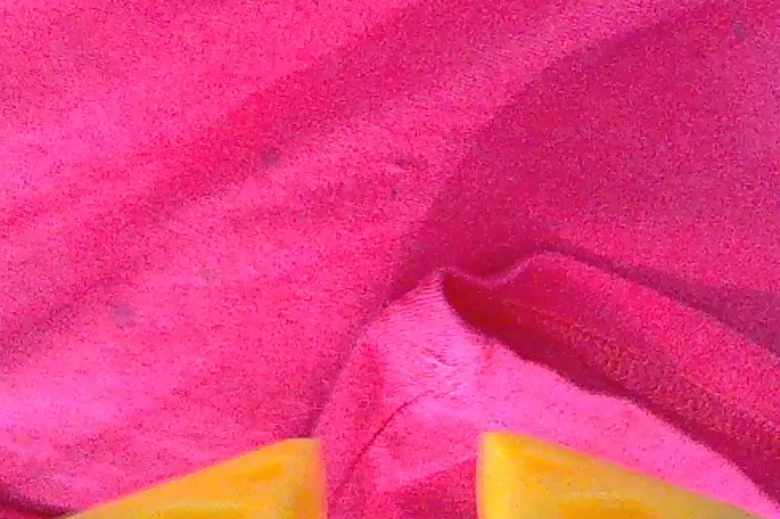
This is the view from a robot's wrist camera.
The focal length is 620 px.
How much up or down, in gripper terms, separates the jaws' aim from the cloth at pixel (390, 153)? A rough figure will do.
28 mm up

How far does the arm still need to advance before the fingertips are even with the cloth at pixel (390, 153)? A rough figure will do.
Roughly 63 mm

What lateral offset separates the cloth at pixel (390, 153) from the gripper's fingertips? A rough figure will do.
2 mm to the left

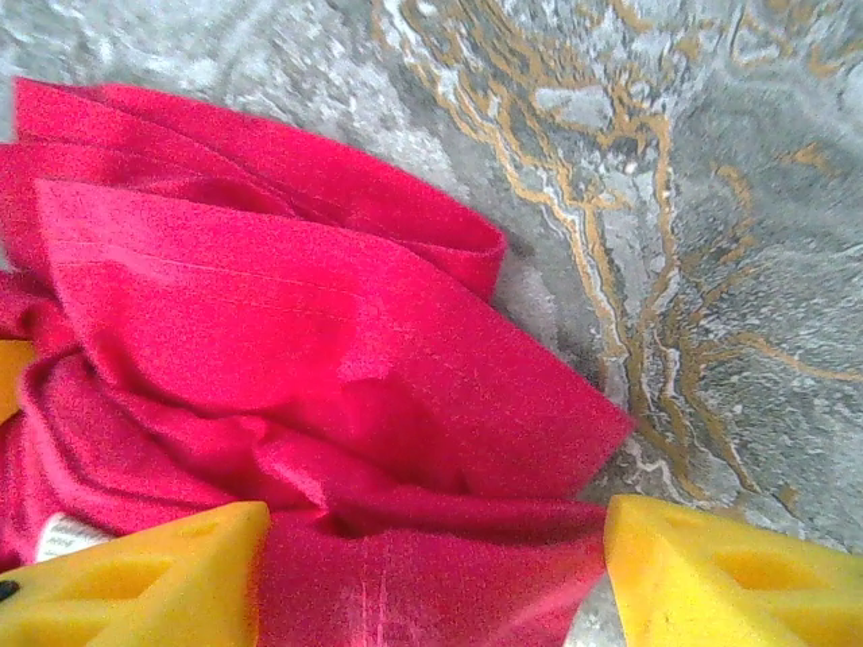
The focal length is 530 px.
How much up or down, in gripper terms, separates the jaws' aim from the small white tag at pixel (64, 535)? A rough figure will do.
22 mm down

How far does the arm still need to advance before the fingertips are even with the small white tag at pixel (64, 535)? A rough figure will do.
Roughly 18 mm

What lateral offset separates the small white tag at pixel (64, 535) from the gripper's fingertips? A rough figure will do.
85 mm to the left

